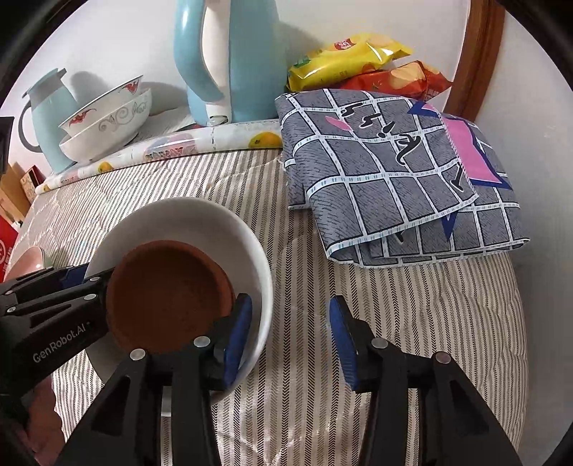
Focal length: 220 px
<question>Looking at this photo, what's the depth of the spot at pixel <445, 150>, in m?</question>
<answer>0.170 m</answer>
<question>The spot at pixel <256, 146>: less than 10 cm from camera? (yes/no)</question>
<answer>no</answer>
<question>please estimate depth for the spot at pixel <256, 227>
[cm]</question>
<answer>18.4 cm</answer>
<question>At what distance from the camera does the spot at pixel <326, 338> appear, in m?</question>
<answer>0.139 m</answer>
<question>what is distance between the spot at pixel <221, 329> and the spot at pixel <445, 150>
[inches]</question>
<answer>9.6 in</answer>
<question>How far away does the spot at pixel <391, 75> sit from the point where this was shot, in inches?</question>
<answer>7.0 in</answer>
